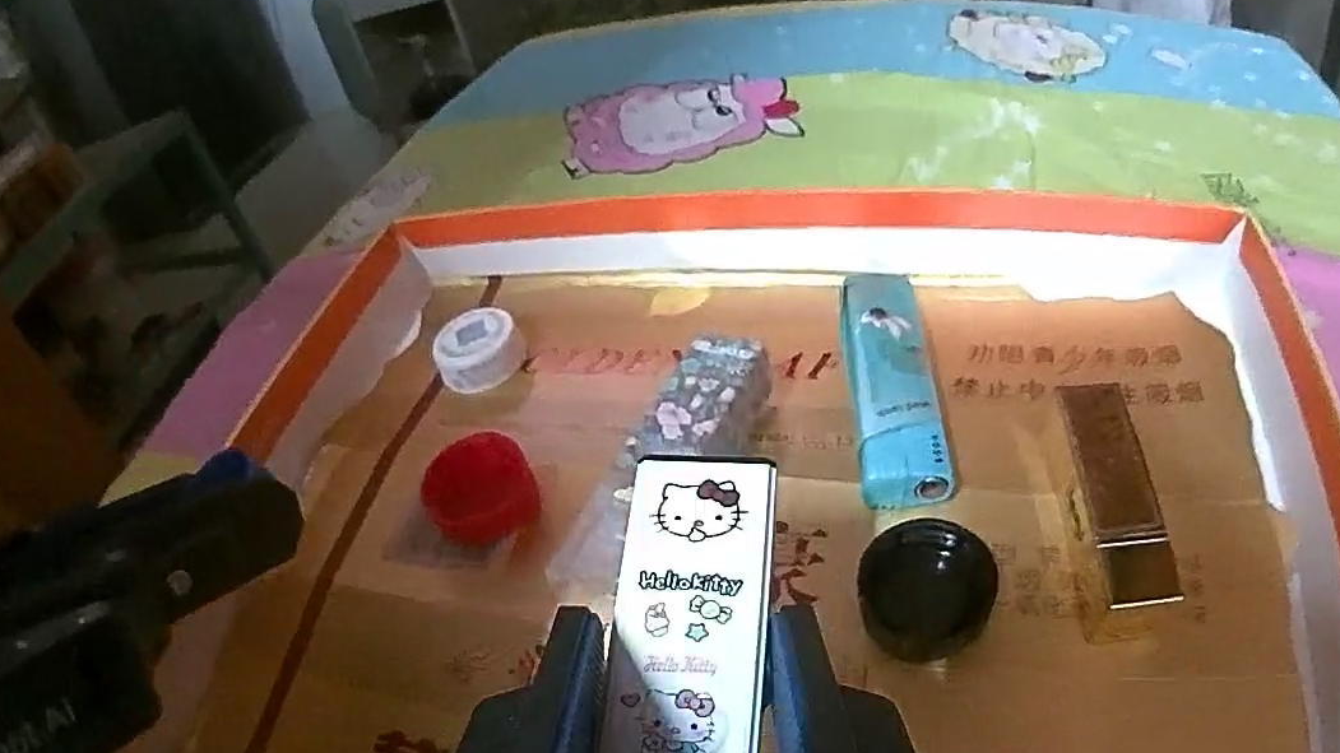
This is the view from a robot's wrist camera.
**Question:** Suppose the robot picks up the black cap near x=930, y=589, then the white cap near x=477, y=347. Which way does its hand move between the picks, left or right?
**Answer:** Left.

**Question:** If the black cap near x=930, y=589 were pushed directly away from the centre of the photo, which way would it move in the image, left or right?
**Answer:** Right.

